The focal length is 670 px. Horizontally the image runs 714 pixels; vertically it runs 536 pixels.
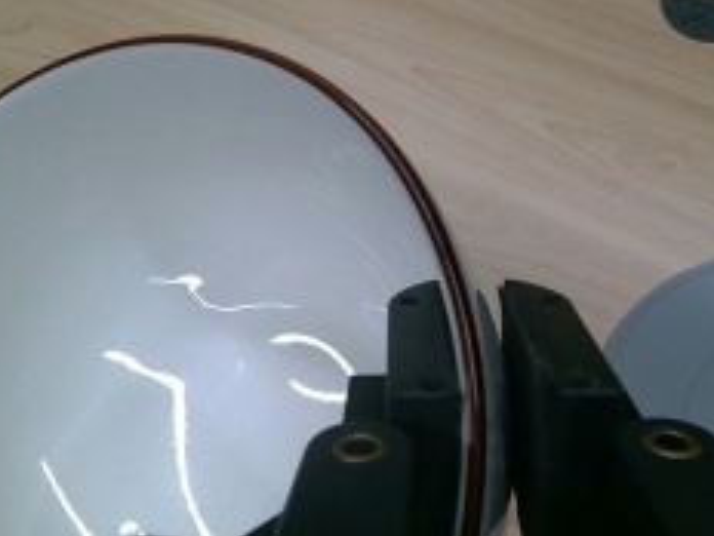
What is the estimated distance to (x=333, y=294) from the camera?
0.170 meters

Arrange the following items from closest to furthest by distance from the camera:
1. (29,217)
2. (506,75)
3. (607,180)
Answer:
1. (29,217)
2. (607,180)
3. (506,75)

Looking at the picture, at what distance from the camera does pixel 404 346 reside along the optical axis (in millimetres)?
85

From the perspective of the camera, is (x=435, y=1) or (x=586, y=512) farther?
(x=435, y=1)

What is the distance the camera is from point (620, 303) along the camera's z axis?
0.299 metres

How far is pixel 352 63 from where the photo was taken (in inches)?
14.35

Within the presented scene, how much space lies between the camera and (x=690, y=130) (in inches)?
12.58

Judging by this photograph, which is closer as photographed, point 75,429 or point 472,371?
point 472,371

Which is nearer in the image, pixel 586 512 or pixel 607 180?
pixel 586 512

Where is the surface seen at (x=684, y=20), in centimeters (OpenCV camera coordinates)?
(17.5, -13.3, 34.6)

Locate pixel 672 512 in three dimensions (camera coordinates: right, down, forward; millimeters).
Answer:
(28, 22, 57)

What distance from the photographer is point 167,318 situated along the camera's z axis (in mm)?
185

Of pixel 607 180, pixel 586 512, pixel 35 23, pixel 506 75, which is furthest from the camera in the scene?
pixel 35 23

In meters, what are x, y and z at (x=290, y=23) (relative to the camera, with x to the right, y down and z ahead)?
(-0.036, -0.136, 0.380)

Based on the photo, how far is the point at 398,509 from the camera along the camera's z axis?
60 millimetres

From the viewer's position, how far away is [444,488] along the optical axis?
0.245ft

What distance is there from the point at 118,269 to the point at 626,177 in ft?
0.790

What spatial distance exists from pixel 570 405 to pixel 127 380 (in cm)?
14.4

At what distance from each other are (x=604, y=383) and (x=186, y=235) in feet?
0.417

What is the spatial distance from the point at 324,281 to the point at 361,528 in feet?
0.375

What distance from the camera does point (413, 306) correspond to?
0.095m

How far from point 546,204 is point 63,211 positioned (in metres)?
0.221
